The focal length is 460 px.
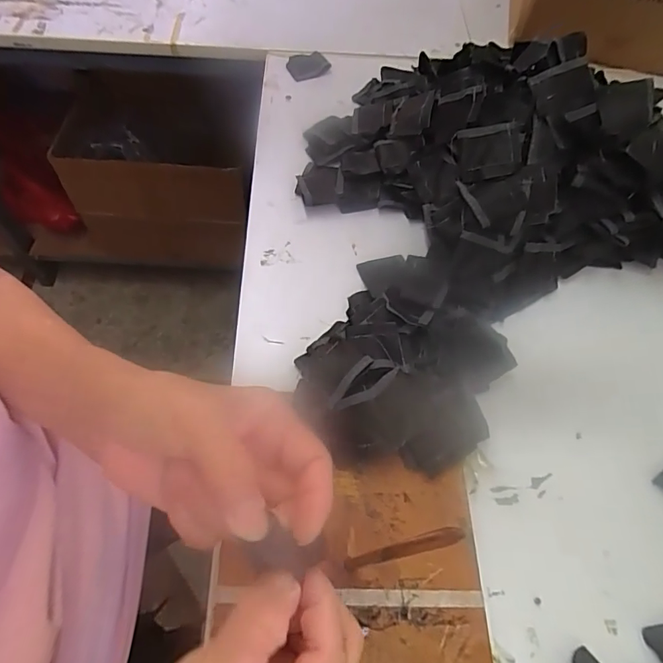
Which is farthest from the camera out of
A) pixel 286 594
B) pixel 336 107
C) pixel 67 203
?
pixel 67 203

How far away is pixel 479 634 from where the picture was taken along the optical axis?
334 mm

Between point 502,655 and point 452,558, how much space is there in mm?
60

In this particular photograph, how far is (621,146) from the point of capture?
406 mm

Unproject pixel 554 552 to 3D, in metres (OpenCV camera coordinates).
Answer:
(0.161, 0.156, 0.370)

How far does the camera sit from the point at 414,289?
1.421ft

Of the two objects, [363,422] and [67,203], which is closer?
[363,422]

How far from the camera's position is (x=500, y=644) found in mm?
342

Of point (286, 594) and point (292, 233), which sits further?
point (292, 233)

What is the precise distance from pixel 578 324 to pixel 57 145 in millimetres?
957

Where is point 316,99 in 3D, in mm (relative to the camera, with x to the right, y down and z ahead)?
(-21, -308, 574)

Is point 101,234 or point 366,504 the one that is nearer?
point 366,504

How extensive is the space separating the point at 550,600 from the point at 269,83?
614 millimetres

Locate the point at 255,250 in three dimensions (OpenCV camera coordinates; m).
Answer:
(-0.078, -0.085, 0.459)

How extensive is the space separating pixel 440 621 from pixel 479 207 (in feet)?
1.043

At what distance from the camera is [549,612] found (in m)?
0.354

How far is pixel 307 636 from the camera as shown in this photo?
0.682 feet

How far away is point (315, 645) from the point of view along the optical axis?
0.673ft

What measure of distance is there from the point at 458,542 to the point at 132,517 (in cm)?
24.7

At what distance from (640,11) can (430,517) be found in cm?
68.3

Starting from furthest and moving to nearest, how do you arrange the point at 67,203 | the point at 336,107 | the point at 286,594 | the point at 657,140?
the point at 67,203 → the point at 336,107 → the point at 657,140 → the point at 286,594

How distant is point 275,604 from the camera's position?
202 millimetres

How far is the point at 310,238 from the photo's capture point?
0.472m
